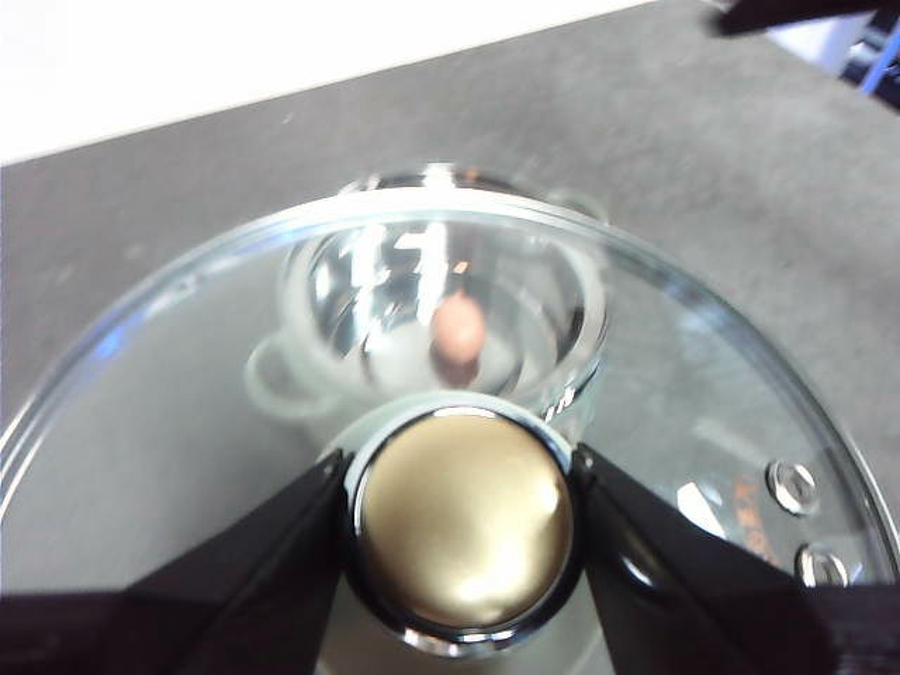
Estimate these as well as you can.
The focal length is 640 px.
Input: xyz of the gold-capped knob relative to the camera, in centimetres, axes x right, y down, z forward.
Output: [0.1, 2.7, 10.4]
Input: In the camera's frame, with x right, y down, z forward, what is the (x, y, z) position of the lid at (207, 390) in centimetres?
Output: [-20.9, 4.3, 53.0]
